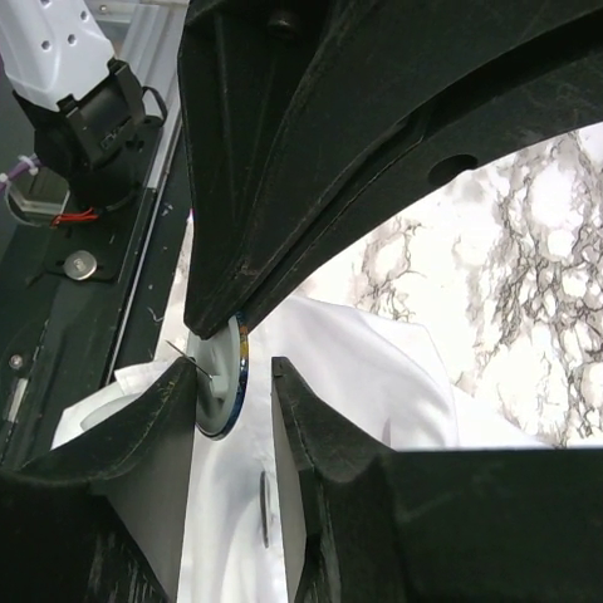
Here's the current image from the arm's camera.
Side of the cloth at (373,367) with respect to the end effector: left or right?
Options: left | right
right
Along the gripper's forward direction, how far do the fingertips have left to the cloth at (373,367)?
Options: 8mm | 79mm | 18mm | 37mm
79mm
